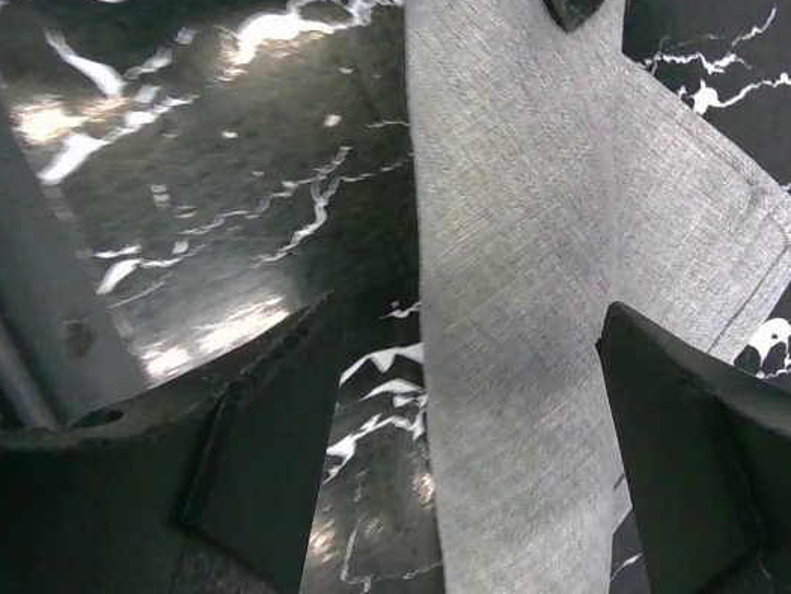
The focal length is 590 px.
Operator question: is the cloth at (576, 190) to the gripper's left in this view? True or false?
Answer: false
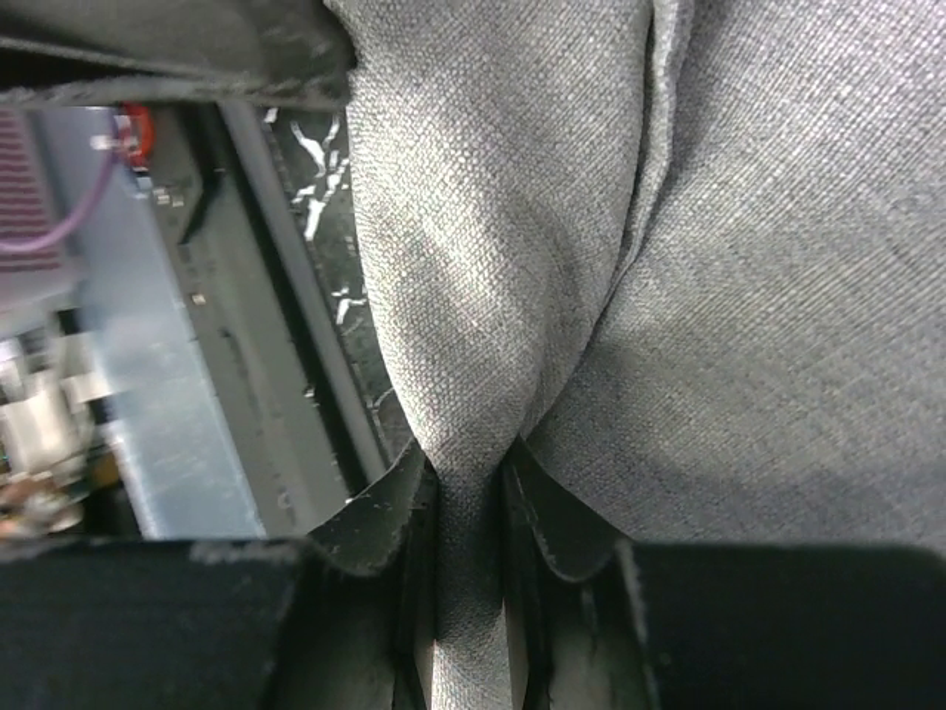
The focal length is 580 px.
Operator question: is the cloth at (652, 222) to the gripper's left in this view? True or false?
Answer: false
